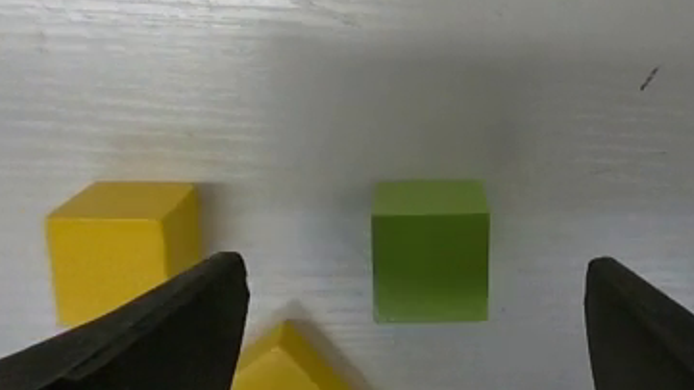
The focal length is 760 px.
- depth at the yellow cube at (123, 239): 15.5 centimeters
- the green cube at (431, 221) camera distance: 15.7 centimeters
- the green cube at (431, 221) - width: 2.4 centimeters
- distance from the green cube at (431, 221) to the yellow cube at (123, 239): 6.4 centimeters
